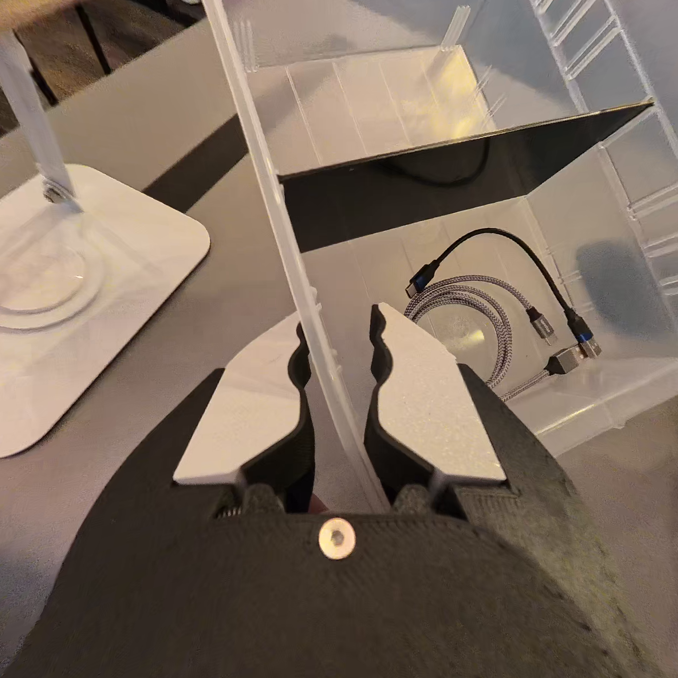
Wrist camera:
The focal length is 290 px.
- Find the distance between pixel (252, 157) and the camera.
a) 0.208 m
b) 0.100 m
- b
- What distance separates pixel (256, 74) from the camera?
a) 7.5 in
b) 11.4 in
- a
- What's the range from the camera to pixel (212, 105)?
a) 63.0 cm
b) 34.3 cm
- b
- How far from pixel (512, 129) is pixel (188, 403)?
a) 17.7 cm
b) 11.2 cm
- a
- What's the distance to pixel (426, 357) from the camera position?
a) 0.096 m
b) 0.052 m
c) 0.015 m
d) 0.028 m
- a
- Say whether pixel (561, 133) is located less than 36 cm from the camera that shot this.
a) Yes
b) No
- a
